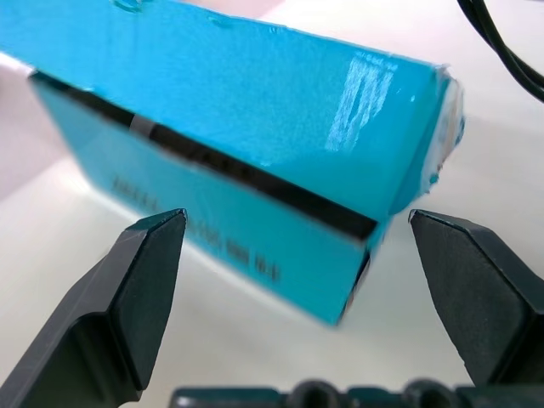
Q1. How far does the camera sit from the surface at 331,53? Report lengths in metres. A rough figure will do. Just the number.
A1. 0.10

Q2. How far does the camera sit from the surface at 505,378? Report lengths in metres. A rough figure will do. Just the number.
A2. 0.07

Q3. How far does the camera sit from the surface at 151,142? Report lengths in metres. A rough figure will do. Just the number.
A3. 0.15

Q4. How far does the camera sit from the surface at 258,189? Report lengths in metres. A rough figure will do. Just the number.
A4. 0.13

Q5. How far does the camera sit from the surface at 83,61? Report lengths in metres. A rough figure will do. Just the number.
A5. 0.15

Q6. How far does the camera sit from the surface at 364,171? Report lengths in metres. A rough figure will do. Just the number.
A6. 0.10

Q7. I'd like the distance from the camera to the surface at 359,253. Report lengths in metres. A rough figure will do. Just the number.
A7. 0.12

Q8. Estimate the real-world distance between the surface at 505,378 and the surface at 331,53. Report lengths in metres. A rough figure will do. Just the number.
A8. 0.09

